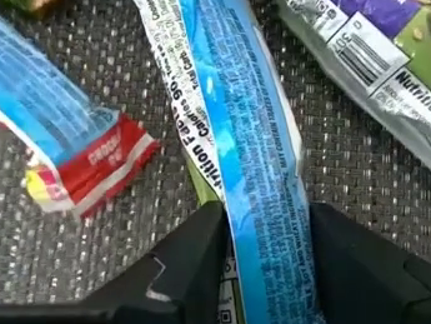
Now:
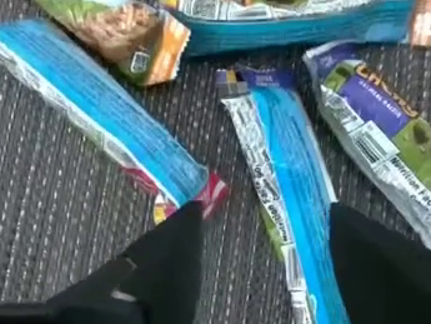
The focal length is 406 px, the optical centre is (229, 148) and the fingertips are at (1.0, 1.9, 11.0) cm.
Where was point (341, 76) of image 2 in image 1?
out of view
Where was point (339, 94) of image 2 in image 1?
out of view
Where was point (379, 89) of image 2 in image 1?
out of view
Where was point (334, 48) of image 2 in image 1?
out of view
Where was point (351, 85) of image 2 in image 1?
out of view
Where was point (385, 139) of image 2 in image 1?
[384, 42]
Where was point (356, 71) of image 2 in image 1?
out of view
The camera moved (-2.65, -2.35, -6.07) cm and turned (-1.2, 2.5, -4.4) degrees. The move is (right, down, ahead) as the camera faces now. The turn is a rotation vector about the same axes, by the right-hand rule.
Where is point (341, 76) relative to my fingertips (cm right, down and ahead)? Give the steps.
In image 1: out of view, so can't triangulate
Estimated depth ~ 17.2 cm
Right of the camera = (x - centre x) * depth / focal length = (341 - 229) * 17.2 / 406 = 4.7 cm
Down from the camera = (y - centre y) * depth / focal length = (76 - 148) * 17.2 / 406 = -3.1 cm
From the fingertips = (right, down, depth) - fingertips = (4.7, -3.1, 17.2) - (1.0, 1.9, 11.0) = (3.7, -5.0, 6.2) cm
Would the fingertips close on that exact spot? no
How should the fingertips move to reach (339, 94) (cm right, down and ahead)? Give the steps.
In image 1: out of view, so can't triangulate
Estimated depth ~ 16.8 cm
Right of the camera = (x - centre x) * depth / focal length = (339 - 229) * 16.8 / 406 = 4.6 cm
Down from the camera = (y - centre y) * depth / focal length = (94 - 148) * 16.8 / 406 = -2.2 cm
From the fingertips = (right, down, depth) - fingertips = (4.6, -2.2, 16.8) - (1.0, 1.9, 11.0) = (3.6, -4.1, 5.8) cm
Would the fingertips close on that exact spot? no
